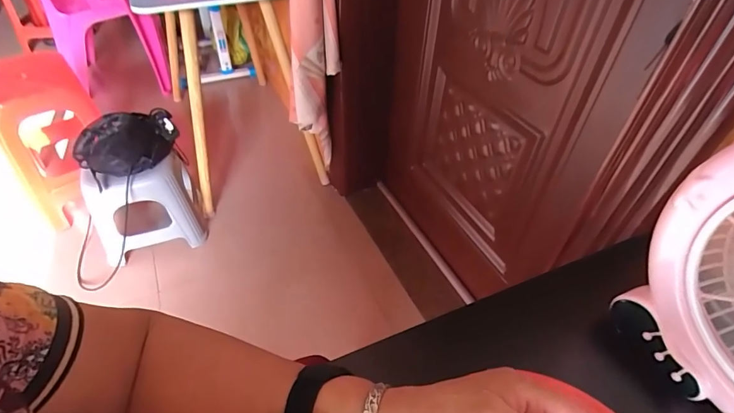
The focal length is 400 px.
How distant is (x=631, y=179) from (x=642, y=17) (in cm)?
27.1

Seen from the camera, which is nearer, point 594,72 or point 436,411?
point 436,411

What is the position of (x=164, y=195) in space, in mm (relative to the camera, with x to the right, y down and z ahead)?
(-619, -34, 1222)

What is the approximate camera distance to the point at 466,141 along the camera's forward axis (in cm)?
105.0

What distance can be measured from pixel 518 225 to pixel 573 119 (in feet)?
1.073

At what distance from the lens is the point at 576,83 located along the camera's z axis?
70.2 cm

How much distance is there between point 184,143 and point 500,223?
1.643m

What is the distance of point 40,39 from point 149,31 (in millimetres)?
886

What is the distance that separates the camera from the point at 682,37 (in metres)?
0.383

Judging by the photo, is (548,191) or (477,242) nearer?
(548,191)

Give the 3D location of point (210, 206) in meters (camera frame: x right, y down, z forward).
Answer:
(-0.586, 0.001, 1.500)

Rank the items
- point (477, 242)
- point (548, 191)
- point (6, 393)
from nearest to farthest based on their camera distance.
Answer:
point (6, 393) < point (548, 191) < point (477, 242)

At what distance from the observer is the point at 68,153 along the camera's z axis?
62.92 inches

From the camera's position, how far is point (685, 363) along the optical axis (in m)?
0.328

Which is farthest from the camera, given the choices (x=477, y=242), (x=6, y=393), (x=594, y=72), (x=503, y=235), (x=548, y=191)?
(x=477, y=242)

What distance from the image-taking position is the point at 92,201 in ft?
3.715

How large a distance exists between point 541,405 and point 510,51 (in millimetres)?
749

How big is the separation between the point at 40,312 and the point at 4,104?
49.77 inches

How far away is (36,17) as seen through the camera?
2124 mm

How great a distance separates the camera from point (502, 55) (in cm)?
82.8

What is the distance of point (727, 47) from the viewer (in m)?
0.353

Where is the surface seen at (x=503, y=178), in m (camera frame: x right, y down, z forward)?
(0.328, -0.068, 0.979)

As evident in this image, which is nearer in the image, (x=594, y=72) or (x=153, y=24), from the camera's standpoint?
(x=594, y=72)
